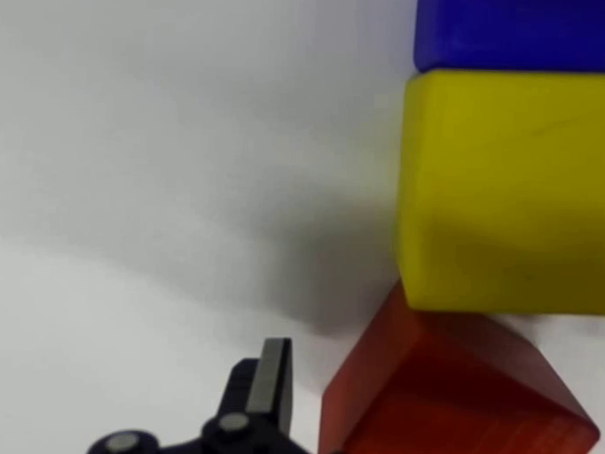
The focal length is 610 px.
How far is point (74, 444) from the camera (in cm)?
19.9
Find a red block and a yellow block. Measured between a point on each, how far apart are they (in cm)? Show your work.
Red block: pixel (454, 412), depth ≈ 13.9 cm
Yellow block: pixel (533, 146), depth ≈ 12.1 cm
Difference across the image ≈ 5.8 cm
Depth difference = 13.9 − 12.1 = 1.8 cm
Total distance = √(difference across the image² + depth difference²) = √(5.8² + 1.8²) = 6.1 cm
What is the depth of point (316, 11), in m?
0.160
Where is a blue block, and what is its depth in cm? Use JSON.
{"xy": [509, 18], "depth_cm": 11.4}
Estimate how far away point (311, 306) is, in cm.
18.4
